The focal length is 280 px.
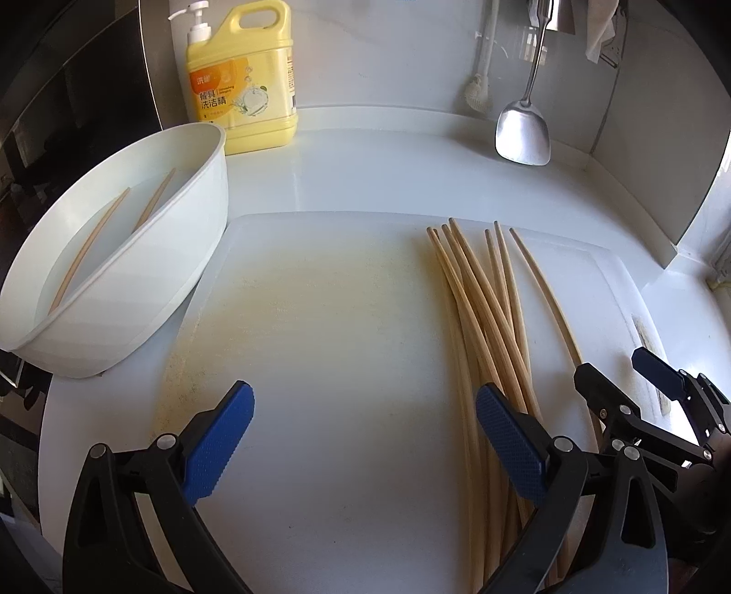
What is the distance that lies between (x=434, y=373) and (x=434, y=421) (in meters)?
0.025

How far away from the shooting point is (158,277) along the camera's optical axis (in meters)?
0.129

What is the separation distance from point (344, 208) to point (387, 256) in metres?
0.075

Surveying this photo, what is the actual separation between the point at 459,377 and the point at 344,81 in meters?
0.413

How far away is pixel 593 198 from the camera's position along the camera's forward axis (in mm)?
307

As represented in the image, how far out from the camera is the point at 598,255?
207 millimetres

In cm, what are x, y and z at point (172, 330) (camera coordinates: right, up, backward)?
(-12.9, -1.6, -15.5)

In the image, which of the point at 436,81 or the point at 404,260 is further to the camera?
the point at 436,81

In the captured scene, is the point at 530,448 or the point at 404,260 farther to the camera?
the point at 404,260

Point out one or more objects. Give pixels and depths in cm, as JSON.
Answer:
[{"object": "yellow soap bottle", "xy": [247, 87], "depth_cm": 23.9}, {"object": "chopsticks", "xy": [484, 320], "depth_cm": 14.4}, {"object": "white bowl", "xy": [137, 293], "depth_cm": 11.8}, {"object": "white cutting board", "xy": [329, 320], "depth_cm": 15.4}]

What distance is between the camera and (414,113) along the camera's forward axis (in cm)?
34.5

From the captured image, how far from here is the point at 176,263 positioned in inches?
5.54

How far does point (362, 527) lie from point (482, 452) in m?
0.065

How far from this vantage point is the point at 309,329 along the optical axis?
0.495ft

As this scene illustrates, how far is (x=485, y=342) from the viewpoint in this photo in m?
0.135

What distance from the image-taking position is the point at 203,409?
0.121 meters

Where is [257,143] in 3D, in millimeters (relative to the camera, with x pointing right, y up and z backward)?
(-144, 217, -308)
